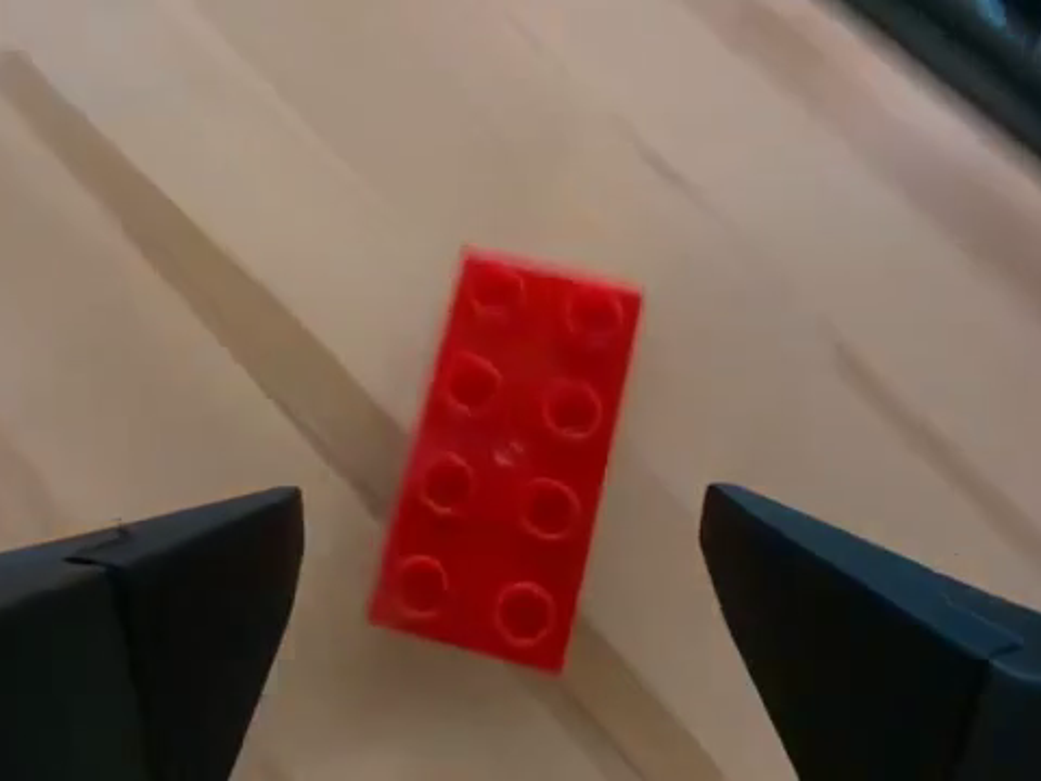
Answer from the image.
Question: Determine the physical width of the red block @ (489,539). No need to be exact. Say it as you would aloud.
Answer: Three centimetres

